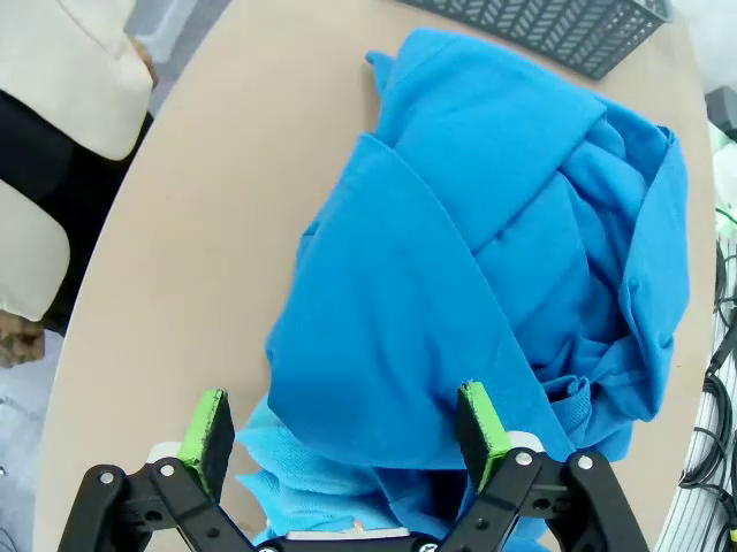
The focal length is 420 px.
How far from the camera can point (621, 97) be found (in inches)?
14.94

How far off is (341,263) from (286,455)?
100 mm

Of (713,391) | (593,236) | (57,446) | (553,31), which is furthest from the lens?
(713,391)

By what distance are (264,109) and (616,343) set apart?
0.311 metres

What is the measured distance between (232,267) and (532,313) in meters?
0.217

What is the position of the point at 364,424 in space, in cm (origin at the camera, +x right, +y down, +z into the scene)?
(-0.1, 5.7, 15.7)

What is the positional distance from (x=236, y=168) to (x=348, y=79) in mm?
127

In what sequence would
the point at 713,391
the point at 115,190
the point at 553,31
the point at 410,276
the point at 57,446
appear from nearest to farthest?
the point at 410,276 → the point at 57,446 → the point at 553,31 → the point at 115,190 → the point at 713,391

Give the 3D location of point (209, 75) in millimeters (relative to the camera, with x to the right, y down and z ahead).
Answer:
(-143, -184, 330)

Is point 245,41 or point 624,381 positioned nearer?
point 624,381

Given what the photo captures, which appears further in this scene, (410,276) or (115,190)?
(115,190)

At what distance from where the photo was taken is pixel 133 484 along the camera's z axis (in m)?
0.088

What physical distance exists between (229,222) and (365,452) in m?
0.216

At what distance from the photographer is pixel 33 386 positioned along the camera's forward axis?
3.341 ft

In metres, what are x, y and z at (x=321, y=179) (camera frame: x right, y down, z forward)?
(-0.036, -0.077, 0.323)

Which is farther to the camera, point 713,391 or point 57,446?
point 713,391

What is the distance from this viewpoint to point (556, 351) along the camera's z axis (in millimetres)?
181

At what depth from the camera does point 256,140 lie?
1.060ft

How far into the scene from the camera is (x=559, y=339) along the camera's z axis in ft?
0.590

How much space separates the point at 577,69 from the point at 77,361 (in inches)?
21.71

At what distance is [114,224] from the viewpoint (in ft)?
0.977

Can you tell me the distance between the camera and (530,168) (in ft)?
0.591

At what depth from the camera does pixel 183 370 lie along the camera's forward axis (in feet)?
0.936
